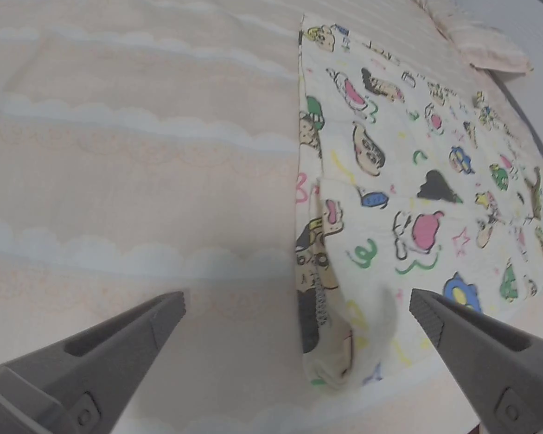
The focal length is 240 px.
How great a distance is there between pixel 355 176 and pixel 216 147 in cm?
9.1

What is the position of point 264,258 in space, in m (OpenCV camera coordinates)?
(-0.004, 0.021, 0.123)

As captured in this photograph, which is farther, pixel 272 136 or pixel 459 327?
pixel 272 136

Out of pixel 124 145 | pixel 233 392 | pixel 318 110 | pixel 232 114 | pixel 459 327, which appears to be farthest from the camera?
pixel 318 110

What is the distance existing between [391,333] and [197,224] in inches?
4.56

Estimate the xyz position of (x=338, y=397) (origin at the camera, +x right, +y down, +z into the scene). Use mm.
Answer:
(31, 94, 107)

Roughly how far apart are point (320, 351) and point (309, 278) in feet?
0.123

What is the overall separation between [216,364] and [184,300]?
31 millimetres

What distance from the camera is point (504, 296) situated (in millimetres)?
168

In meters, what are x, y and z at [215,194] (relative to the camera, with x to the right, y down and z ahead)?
(-0.030, -0.011, 0.126)

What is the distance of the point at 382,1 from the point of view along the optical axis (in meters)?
0.445

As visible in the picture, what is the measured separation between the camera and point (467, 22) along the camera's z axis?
49.7 cm

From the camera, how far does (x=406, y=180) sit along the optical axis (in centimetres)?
17.0

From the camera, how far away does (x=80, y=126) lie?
11.1 centimetres

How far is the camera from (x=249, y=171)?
0.453 ft

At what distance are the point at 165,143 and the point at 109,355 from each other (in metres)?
0.106

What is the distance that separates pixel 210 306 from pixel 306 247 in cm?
5.8

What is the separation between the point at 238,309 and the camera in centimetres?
11.1

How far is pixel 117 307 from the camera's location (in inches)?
3.69

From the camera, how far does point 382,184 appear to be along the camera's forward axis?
0.519ft

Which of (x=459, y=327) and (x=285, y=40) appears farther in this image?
(x=285, y=40)

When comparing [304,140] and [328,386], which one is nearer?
[328,386]

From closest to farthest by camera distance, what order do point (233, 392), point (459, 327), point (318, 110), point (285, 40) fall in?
point (459, 327), point (233, 392), point (318, 110), point (285, 40)
